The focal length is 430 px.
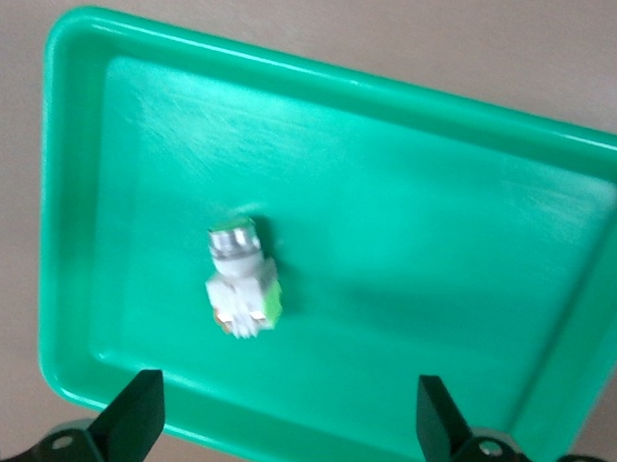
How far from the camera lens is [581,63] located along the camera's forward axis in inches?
8.19

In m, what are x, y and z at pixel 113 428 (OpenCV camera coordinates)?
(-0.052, 0.053, 0.115)

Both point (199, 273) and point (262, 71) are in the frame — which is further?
point (199, 273)

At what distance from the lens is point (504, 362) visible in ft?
0.855

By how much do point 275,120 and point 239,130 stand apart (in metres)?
0.022

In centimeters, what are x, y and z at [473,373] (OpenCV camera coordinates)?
(10.4, 9.0, 26.6)

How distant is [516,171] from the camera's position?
226 mm

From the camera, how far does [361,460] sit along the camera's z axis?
11.34 inches

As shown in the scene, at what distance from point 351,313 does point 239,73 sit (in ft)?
0.503

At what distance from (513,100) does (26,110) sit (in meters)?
0.280

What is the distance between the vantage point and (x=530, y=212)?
0.759ft

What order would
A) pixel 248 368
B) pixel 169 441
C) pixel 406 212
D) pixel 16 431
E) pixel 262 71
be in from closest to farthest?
1. pixel 262 71
2. pixel 406 212
3. pixel 248 368
4. pixel 169 441
5. pixel 16 431

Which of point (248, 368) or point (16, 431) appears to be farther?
point (16, 431)

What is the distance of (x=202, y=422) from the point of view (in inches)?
11.56

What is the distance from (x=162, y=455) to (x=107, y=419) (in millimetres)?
252

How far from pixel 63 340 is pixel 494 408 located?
0.950ft

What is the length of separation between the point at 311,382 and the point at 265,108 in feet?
0.587

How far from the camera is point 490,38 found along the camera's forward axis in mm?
211

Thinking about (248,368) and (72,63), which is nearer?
(72,63)

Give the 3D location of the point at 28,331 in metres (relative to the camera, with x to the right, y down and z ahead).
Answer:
(-0.204, 0.073, 0.315)

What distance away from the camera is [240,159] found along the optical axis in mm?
250

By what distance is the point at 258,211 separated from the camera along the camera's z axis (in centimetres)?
25.8

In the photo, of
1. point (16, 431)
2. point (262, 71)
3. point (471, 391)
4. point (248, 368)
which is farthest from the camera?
point (16, 431)
